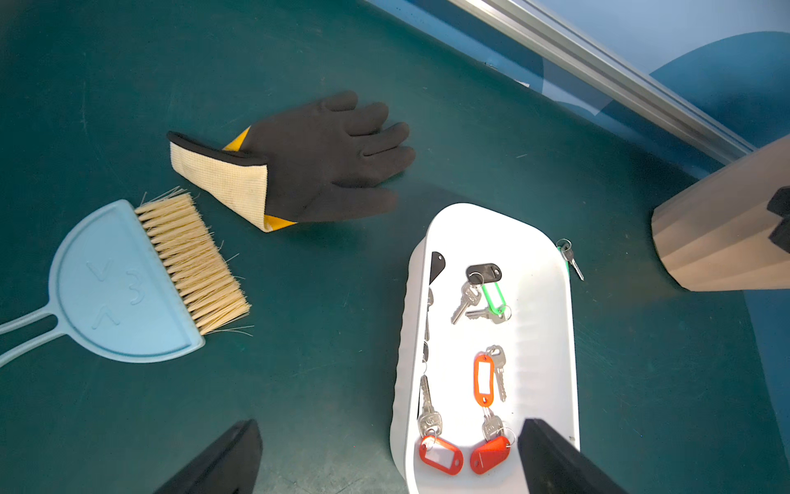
need to line the fingers up with the white storage box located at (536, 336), which way, left or right? Format: JSON
=> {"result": "right"}
How far ahead of the fingertips, along the gripper's axis, is the black glove located at (322, 148)? Answer in cm. Format: JSON
=> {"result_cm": 21.1}
What's the approach-axis offset to the white storage box from the fingertips? Answer in cm. Format: JSON
=> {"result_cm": 15.9}
The black glove located at (322, 148): lateral and vertical shift needed to align the TCP? Answer in cm. Format: JSON Positive means right and up.
=> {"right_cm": -6.3, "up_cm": 6.0}
